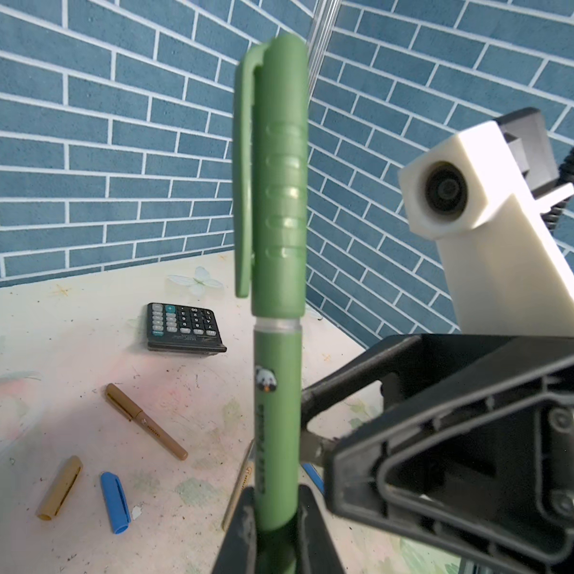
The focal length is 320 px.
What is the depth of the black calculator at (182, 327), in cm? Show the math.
True size ≈ 11.4 cm
Edge pixels: (147, 325), (218, 331)
Size in pixels = √((218 − 147)² + (331 − 325)²) = 71 px
Distance from the camera = focal length × true size / size in pixels = 320 × 11.4 / 71 = 51.4 cm
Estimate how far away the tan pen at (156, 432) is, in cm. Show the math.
True size ≈ 13.6 cm
Edge pixels: (106, 388), (185, 458)
Size in pixels = √((185 − 106)² + (458 − 388)²) = 106 px
Distance from the camera = focal length × true size / size in pixels = 320 × 13.6 / 106 = 41.1 cm
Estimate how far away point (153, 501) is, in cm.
35.1
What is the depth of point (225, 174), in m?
0.723
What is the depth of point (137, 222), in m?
0.624
